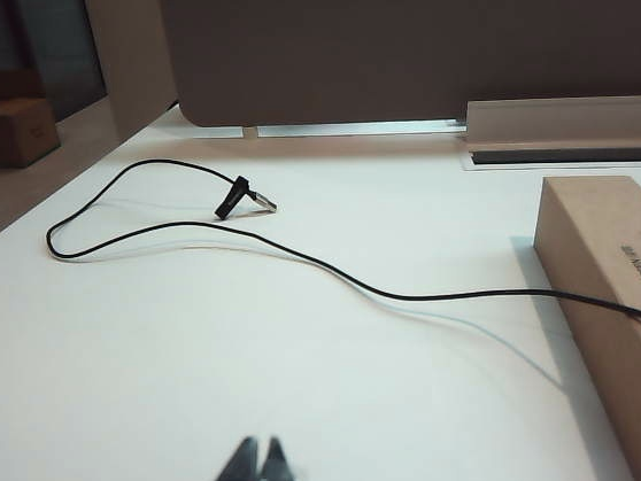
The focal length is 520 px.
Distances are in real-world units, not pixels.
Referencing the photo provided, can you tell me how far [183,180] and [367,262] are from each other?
319mm

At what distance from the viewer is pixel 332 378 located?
0.33 m

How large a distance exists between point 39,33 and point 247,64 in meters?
3.26

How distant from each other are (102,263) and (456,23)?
529 mm

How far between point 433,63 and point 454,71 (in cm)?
3.1

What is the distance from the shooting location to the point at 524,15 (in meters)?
0.68

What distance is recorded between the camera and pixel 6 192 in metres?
2.49

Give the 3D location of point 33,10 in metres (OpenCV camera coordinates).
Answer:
(-1.795, -1.439, 3.279)

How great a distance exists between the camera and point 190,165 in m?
0.71

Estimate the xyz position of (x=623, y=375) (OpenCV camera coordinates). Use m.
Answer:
(0.157, 0.070, 0.272)

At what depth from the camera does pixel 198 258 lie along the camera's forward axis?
1.586 feet

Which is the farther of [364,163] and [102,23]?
[102,23]

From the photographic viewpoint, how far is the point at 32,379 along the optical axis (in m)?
0.35

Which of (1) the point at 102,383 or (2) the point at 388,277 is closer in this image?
(1) the point at 102,383

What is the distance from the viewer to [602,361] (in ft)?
0.99

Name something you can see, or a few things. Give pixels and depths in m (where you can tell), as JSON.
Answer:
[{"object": "black charging cable", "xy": [315, 260]}, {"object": "white table", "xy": [167, 386], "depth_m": 0.337}]

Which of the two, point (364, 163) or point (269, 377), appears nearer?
point (269, 377)

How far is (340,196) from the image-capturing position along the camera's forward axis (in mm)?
593
